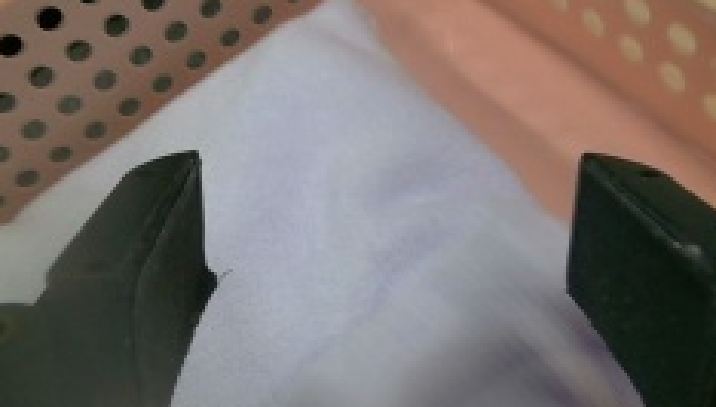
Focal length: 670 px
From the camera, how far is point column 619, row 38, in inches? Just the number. 7.5
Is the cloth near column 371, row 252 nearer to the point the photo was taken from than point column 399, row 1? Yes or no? Yes.
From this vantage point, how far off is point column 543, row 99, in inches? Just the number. 8.5
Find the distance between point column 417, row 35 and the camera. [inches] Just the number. 9.6
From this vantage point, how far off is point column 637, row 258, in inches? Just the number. 3.3
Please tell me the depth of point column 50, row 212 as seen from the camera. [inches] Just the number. 8.6
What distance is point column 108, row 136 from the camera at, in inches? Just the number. 9.4
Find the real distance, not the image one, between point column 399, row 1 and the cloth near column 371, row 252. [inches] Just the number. 4.7
